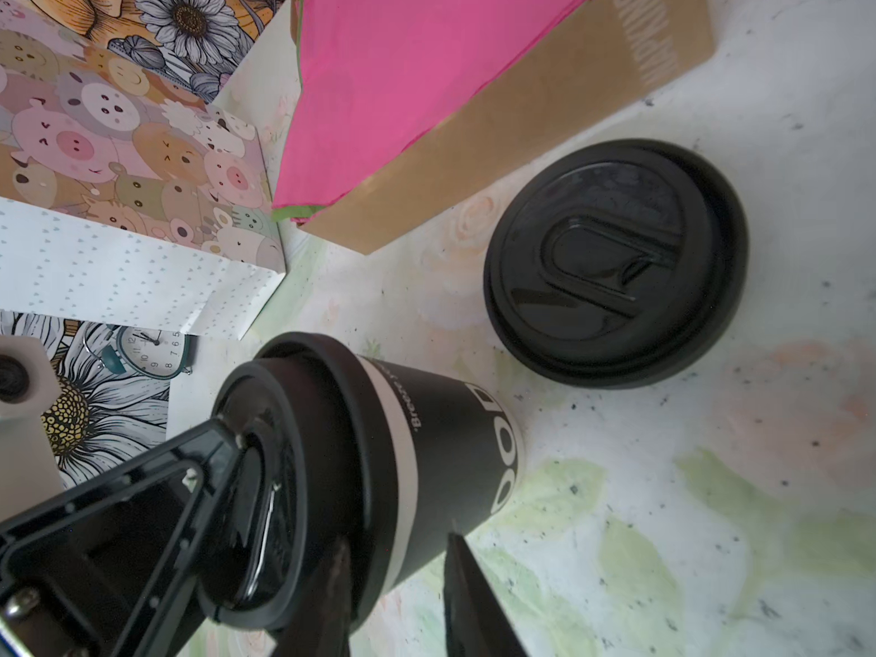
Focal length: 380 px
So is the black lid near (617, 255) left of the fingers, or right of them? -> right
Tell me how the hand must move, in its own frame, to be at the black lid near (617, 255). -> right by 7.6 cm, then up by 5.3 cm, then forward by 6.8 cm
